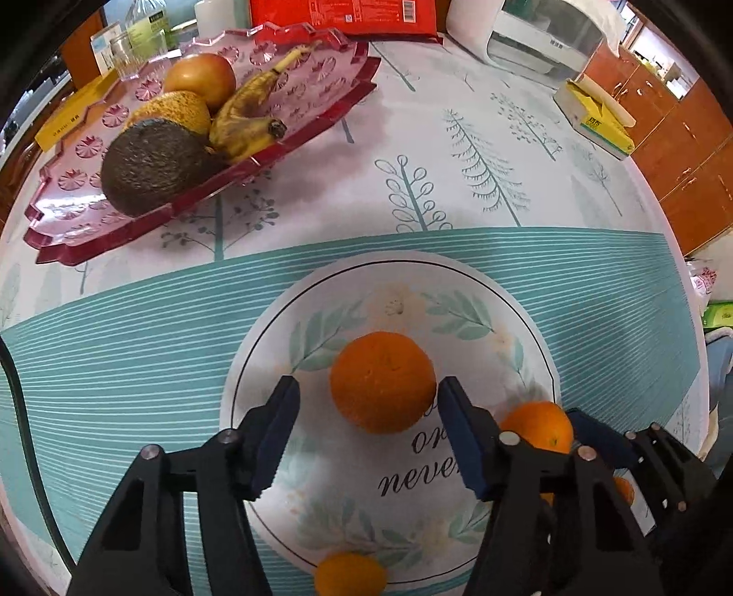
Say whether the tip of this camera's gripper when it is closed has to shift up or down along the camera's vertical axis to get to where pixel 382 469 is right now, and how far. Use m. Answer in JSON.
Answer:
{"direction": "down", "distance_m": 0.046}

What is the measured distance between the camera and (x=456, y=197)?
18.4cm

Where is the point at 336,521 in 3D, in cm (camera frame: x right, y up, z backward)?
(-1.4, -10.9, -11.6)

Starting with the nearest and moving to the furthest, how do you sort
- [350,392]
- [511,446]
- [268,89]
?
[511,446], [350,392], [268,89]

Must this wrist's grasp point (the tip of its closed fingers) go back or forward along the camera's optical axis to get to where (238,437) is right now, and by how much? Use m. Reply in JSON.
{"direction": "back", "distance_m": 0.057}

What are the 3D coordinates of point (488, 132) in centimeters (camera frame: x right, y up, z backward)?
(12.3, 17.6, -21.9)

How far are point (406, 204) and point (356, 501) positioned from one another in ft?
0.589

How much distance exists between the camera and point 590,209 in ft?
0.690

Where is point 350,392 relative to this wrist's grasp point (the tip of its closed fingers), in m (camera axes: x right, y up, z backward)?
(-0.005, 0.003, 0.024)

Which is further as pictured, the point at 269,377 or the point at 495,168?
the point at 495,168

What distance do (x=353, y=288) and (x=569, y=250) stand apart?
7.28 inches

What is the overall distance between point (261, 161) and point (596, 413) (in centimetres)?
25.7

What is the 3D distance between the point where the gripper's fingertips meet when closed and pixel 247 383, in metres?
0.060

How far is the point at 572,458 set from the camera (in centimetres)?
6.1

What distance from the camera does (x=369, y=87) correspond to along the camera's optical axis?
112 mm

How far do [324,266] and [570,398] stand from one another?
0.185 m

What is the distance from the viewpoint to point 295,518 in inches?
4.48

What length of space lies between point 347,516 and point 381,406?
7.2cm

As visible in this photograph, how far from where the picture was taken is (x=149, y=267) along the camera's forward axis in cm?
14.3

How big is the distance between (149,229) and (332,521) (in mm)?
157

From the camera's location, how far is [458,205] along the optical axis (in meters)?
0.181

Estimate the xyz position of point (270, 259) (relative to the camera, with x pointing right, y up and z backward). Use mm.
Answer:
(-54, 30, -154)

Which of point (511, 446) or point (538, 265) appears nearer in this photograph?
point (511, 446)

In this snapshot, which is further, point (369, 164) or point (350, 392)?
point (369, 164)

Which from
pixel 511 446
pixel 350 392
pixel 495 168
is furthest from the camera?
pixel 495 168

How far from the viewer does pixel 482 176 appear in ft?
0.640

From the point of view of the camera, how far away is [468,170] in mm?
195
